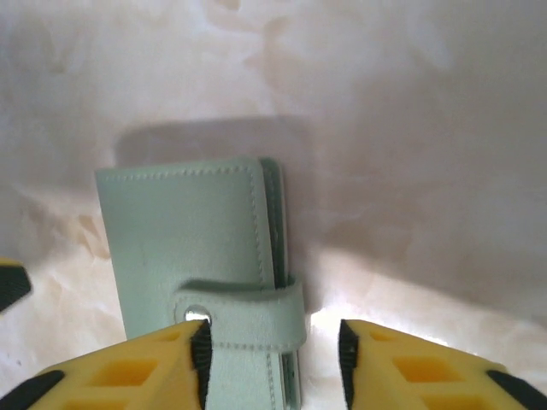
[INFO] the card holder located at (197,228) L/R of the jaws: Left.
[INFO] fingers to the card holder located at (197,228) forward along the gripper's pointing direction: 0.030 metres.
